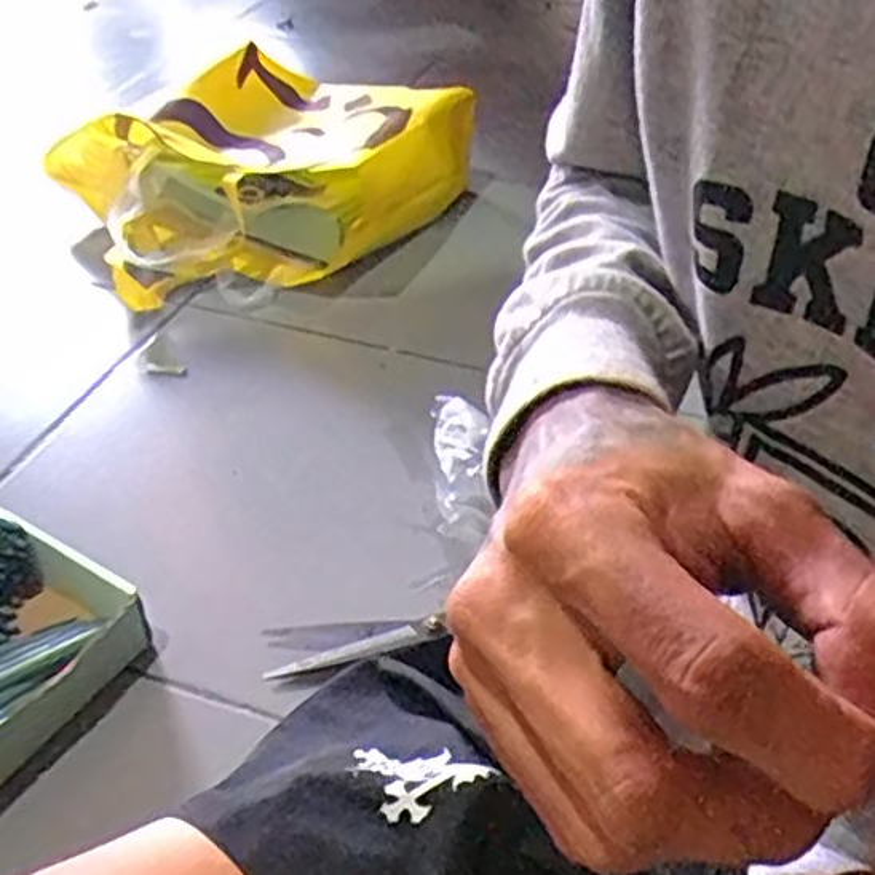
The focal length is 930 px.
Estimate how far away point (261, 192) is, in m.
1.01
